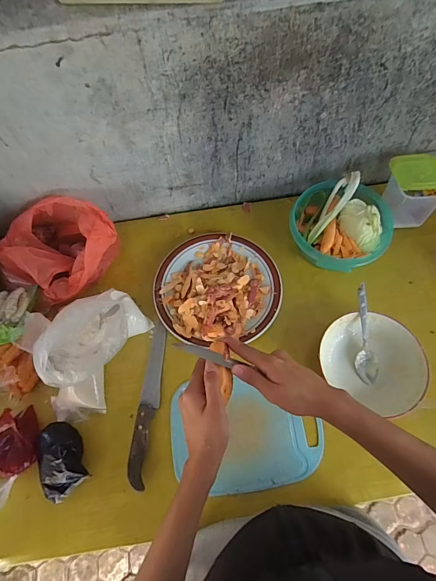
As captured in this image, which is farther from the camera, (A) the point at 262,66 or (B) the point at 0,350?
(B) the point at 0,350

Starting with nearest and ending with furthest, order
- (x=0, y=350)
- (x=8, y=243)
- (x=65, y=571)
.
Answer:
(x=0, y=350) → (x=8, y=243) → (x=65, y=571)

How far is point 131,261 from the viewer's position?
725 mm

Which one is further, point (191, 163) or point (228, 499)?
point (191, 163)

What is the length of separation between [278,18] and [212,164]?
264 mm

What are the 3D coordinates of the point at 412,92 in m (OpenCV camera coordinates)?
(0.348, -0.355, 0.605)

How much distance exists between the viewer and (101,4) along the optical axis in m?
0.40

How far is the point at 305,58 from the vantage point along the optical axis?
0.51 meters

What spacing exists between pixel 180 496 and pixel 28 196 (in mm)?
613

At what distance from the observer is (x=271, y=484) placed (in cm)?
53.5

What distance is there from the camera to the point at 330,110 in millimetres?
606

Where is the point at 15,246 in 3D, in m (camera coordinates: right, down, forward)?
(-0.384, -0.084, 0.640)

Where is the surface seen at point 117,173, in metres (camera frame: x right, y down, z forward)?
(-0.193, -0.226, 0.651)

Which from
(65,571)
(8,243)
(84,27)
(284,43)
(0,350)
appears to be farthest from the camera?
(65,571)

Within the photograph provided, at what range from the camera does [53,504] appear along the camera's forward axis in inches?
20.62

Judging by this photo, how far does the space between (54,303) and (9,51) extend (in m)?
0.38

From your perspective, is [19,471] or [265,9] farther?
[19,471]

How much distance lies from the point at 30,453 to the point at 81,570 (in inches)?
35.28

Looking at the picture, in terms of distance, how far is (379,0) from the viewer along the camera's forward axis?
1.510 feet

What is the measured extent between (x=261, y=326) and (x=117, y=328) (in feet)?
0.85

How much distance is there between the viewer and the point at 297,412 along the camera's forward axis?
367 mm

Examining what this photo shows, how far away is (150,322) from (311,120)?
0.48 metres

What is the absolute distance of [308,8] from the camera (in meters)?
0.45
